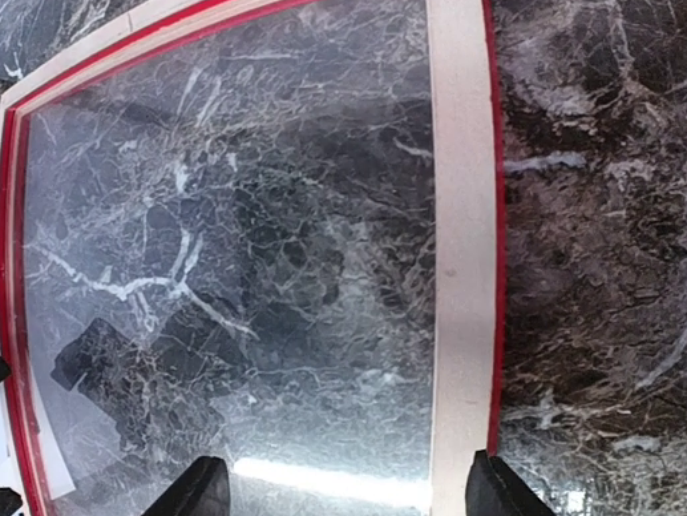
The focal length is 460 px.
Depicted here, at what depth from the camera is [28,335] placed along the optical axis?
27.1 cm

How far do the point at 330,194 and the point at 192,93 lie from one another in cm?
8.8

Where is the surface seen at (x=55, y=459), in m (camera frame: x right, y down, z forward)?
(-0.210, 0.147, 0.264)

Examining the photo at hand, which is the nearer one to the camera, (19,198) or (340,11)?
(340,11)

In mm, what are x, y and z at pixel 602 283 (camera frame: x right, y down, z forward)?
(75, 8, 117)

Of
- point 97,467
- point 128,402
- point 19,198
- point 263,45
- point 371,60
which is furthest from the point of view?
point 19,198

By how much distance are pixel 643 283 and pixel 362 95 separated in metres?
0.109

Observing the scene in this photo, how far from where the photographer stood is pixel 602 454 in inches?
4.54

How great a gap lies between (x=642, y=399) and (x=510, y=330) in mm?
47

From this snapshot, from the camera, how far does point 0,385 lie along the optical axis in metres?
0.270

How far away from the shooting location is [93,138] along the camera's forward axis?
0.742 feet

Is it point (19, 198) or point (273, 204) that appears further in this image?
point (19, 198)

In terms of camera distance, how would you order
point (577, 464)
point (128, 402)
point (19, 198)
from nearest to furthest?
point (577, 464), point (128, 402), point (19, 198)

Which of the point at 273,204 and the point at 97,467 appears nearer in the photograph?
the point at 273,204

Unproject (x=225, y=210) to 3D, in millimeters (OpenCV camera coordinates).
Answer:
(-48, -19, 179)

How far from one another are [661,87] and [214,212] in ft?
0.553

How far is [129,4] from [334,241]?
0.195 m

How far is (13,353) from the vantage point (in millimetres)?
278

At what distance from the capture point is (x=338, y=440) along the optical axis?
0.157 metres

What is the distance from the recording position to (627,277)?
0.113m

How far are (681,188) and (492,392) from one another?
0.082 m

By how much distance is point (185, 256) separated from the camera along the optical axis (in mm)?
189

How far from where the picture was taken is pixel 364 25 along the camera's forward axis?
0.149 meters
